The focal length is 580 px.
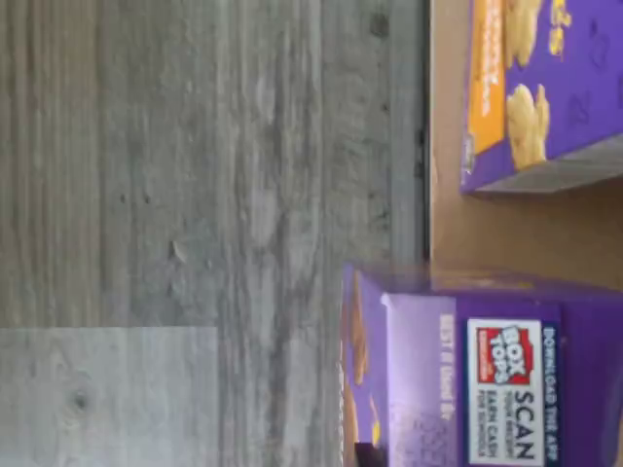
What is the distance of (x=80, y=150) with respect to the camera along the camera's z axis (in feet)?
1.351

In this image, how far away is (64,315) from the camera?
412 millimetres

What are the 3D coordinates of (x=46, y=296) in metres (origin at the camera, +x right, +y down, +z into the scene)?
(-0.191, 0.036, 0.412)

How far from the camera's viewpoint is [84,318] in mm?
412

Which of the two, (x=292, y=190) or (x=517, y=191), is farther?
(x=292, y=190)

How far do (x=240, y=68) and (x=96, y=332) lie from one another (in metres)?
0.210

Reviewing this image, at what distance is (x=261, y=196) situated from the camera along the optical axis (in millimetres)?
413

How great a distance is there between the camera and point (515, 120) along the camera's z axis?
246 mm

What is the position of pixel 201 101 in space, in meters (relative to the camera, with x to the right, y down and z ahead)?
(-0.083, -0.100, 0.412)

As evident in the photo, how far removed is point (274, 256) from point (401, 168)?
10.9 centimetres

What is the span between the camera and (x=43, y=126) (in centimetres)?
41.2

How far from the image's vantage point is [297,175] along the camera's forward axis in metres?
0.413

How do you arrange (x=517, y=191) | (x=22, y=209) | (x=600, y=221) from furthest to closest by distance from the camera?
(x=22, y=209), (x=600, y=221), (x=517, y=191)

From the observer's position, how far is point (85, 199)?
41.2 cm

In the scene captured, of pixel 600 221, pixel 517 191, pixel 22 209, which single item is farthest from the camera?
pixel 22 209

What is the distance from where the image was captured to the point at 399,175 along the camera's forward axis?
0.414m

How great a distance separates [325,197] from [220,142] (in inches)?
3.27

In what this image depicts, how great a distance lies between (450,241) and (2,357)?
1.035 ft

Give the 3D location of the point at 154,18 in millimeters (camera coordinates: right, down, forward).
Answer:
(-116, -157, 412)

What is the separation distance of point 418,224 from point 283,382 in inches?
5.77

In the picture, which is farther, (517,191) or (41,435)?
(41,435)

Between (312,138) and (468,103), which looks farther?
(312,138)

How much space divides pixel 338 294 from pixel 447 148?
0.130 m
